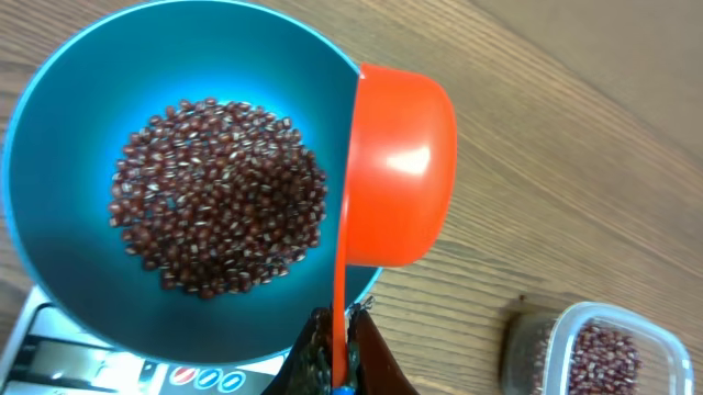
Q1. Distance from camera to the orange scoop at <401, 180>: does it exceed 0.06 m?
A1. yes

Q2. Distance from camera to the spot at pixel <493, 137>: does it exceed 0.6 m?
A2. no

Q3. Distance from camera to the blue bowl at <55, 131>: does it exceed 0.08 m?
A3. yes

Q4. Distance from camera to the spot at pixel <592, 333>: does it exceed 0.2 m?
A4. yes

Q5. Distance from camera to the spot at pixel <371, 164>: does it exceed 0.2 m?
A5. no

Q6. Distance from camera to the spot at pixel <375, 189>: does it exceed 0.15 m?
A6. no

